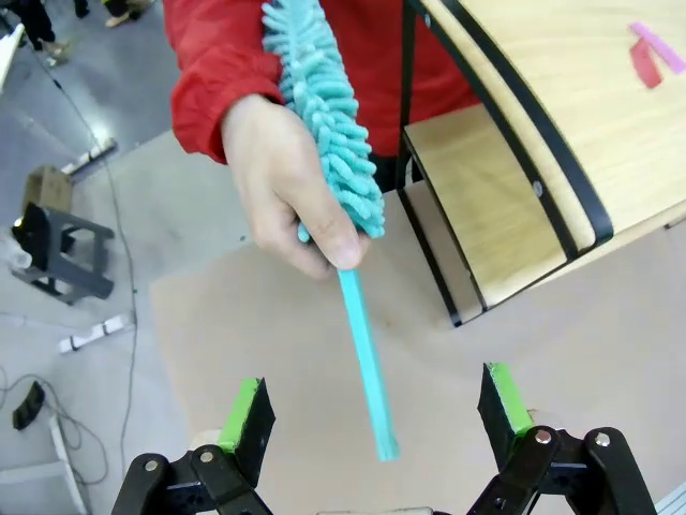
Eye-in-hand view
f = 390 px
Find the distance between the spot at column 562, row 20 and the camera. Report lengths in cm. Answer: 19.0 cm
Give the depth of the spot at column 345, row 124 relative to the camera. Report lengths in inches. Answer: 9.7 in
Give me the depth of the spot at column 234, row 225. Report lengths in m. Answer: 1.579 m
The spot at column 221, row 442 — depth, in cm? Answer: 10.2 cm
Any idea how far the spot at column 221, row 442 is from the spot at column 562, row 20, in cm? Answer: 28.8 cm
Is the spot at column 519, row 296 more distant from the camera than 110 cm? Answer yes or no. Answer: no
